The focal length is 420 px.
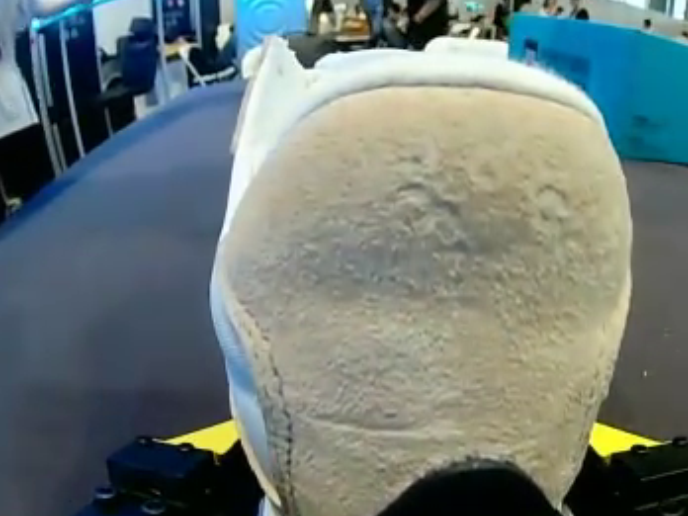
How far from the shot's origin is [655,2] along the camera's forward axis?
414.8 centimetres

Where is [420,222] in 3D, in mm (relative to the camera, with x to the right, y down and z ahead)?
(9, -4, 49)

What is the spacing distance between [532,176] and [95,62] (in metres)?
3.31

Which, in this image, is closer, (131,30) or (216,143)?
(216,143)

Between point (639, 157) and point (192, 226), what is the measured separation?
0.42 meters

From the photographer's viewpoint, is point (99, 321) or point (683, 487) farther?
point (99, 321)

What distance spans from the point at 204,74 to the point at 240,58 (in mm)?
1052

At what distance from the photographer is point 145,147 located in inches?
18.39

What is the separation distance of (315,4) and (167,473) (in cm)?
405.9

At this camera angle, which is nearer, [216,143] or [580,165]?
[580,165]

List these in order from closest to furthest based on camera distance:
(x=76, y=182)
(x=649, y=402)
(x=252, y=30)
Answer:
(x=649, y=402) → (x=76, y=182) → (x=252, y=30)

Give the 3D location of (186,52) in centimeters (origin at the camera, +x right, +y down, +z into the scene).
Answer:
(-169.7, -208.8, 371.5)

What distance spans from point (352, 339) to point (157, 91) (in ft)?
11.11

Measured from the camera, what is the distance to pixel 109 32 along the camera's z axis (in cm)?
346.5

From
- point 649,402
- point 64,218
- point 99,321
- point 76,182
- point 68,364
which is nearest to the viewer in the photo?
point 649,402

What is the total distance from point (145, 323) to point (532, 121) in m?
0.20

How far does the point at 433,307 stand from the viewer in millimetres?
51

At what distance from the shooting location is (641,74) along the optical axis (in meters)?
0.29

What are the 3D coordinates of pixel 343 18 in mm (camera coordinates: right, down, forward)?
(-107, -2651, 4092)

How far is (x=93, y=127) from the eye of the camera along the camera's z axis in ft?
7.85

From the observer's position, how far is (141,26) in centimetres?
366.0

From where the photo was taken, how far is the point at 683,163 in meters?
0.34

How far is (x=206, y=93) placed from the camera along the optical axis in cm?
75.5
